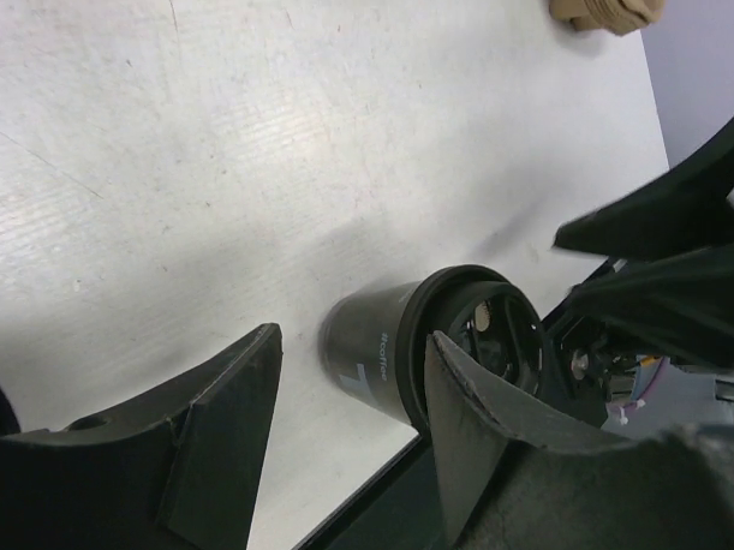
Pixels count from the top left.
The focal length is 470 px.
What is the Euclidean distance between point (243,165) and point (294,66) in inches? 2.8 inches
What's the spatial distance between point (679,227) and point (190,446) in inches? 11.3 inches
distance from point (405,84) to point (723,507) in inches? 13.2 inches
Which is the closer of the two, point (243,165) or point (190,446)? point (190,446)
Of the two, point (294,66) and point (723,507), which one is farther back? point (294,66)
